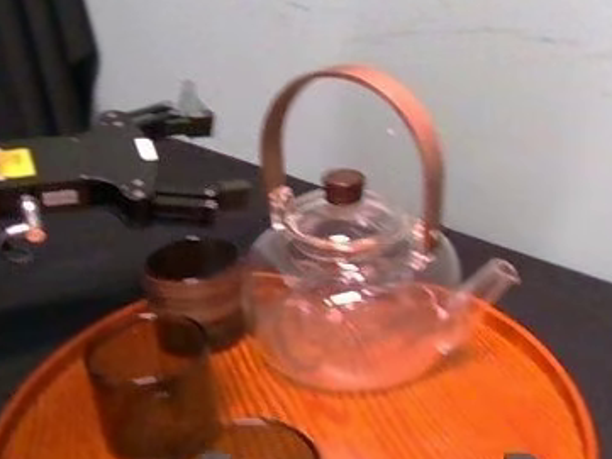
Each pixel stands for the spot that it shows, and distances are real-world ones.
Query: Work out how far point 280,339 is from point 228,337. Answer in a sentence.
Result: Measured in 3D, the distance from point 280,339 to point 228,337 is 0.063 meters.
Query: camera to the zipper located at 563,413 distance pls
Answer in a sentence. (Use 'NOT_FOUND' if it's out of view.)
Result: NOT_FOUND
